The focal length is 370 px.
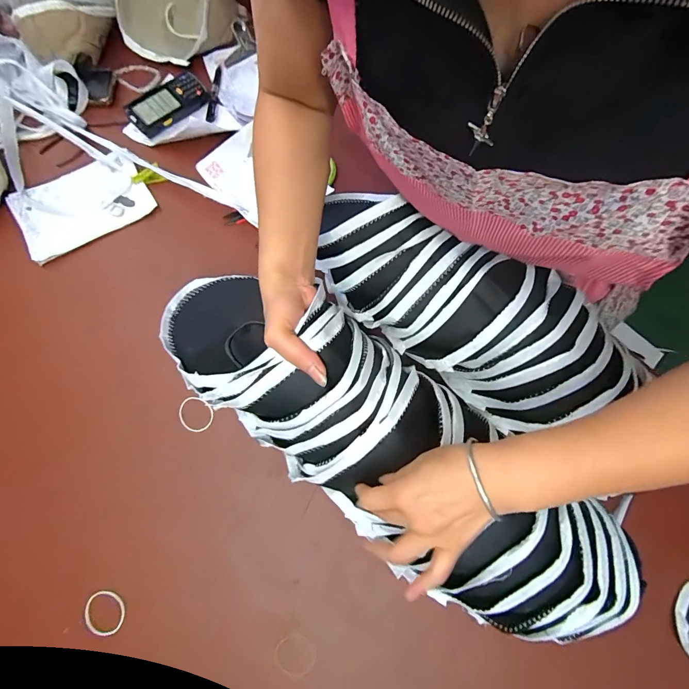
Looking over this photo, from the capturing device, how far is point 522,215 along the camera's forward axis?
26.5cm

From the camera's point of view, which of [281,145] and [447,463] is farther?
[281,145]

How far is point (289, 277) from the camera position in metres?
0.39

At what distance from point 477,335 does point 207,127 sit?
61.7 cm

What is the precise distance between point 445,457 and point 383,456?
0.246 feet

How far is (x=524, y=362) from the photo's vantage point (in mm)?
409

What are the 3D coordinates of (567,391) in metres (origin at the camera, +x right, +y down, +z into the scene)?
(0.242, 0.051, 0.397)

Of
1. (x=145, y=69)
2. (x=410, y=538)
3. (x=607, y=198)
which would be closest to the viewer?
(x=607, y=198)

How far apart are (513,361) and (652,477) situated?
0.17 m

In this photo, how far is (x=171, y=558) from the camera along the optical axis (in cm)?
49.2

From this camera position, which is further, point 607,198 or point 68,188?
point 68,188

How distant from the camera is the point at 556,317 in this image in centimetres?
40.3

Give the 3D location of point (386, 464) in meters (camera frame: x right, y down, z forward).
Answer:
(0.044, 0.126, 0.384)

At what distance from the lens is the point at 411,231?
1.459 feet

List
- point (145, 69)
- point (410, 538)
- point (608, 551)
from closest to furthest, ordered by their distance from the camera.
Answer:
point (410, 538) < point (608, 551) < point (145, 69)

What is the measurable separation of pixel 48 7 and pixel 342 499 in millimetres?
908

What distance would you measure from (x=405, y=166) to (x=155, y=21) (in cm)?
72.2

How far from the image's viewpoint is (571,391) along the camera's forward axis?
1.300 ft

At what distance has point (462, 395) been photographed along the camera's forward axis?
1.536 ft

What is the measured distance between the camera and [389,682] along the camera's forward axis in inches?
17.48

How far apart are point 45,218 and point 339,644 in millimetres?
782

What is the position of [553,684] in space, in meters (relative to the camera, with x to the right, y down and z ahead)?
(0.250, 0.407, 0.438)

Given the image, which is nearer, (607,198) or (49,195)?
(607,198)
